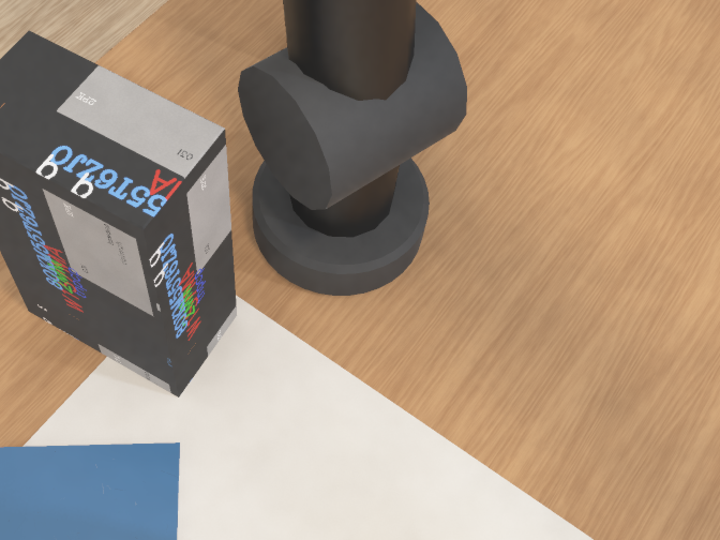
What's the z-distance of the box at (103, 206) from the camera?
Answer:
39.8 centimetres
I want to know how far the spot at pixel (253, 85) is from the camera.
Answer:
49.4 centimetres
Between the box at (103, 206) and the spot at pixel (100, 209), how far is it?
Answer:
0.3 centimetres
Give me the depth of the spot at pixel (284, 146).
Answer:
50.3 centimetres
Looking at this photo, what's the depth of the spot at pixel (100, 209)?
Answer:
40.1 centimetres
